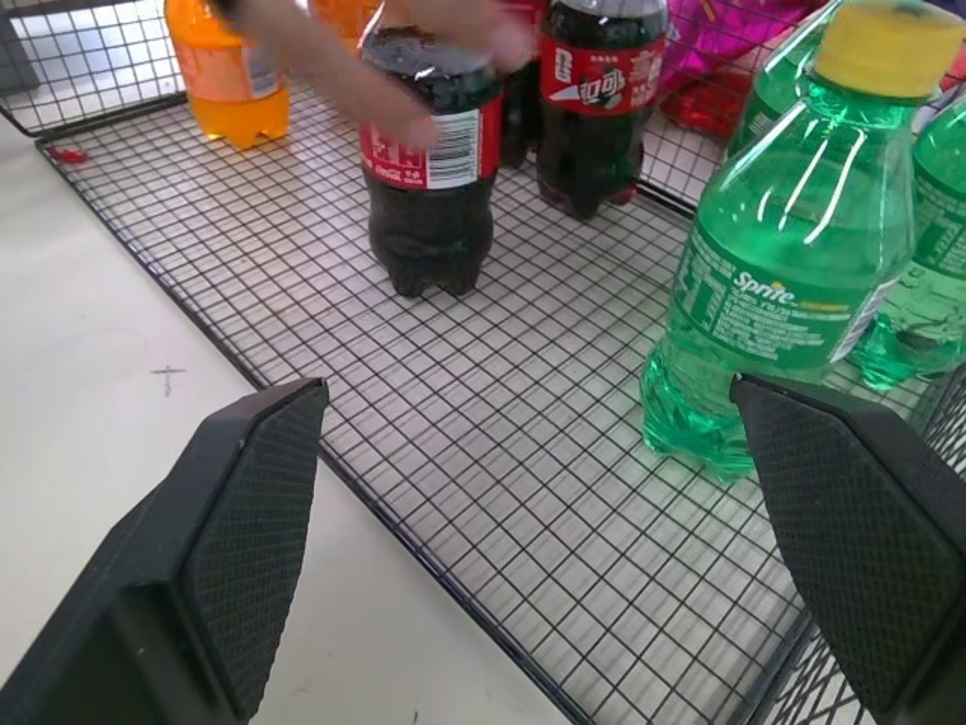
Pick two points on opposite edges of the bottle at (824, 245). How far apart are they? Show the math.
Actual span ≈ 5.8 cm
Opposite edges: (717, 175), (889, 288)
Apparent span = √((889 − 717)² + (288 − 175)²) = 206 px
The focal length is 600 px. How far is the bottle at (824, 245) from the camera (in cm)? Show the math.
Depth = focal length × actual span ÷ apparent span = 600 × 5.8 ÷ 206 = 16.9 cm
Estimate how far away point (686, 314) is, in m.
0.197
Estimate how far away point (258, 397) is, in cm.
8.5
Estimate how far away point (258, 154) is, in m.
0.385
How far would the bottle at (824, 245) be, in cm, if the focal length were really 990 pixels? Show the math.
Depth = focal length × actual span ÷ apparent span = 990 × 5.8 ÷ 206 = 27.9 cm
